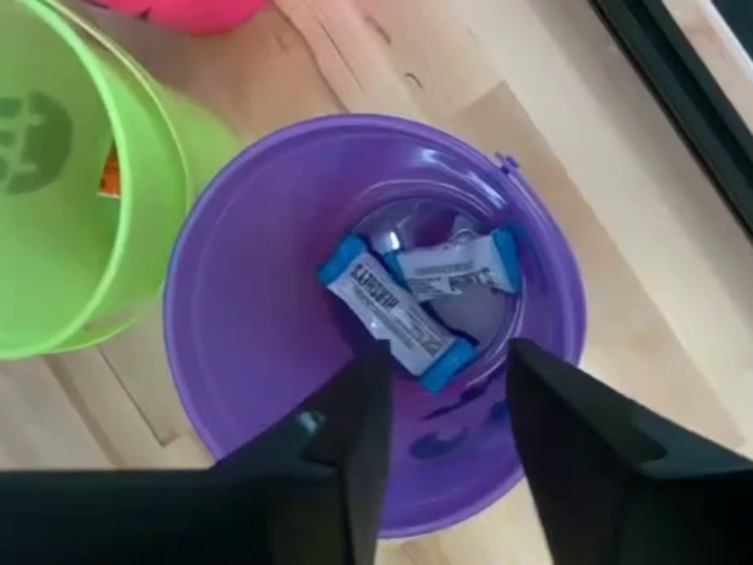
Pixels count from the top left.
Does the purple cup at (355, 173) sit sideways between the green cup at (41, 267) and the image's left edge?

No

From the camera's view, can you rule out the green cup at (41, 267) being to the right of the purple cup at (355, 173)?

Yes

